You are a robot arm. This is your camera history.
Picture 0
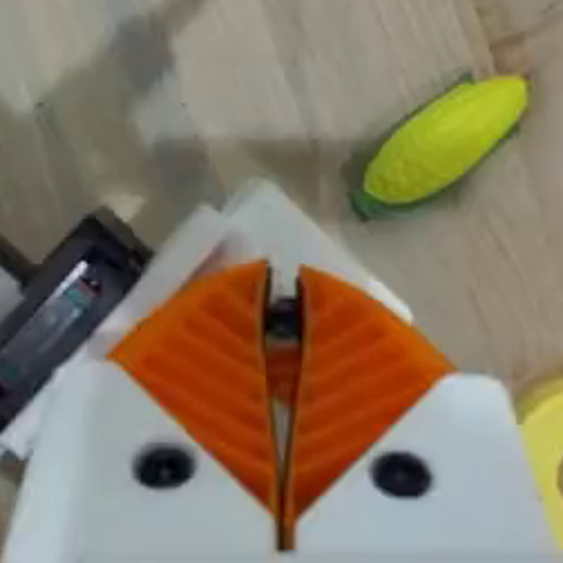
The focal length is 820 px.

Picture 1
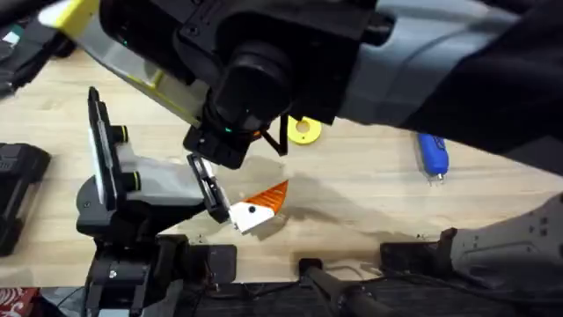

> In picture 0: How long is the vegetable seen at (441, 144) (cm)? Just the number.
9.2
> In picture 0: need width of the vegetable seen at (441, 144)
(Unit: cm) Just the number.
3.4
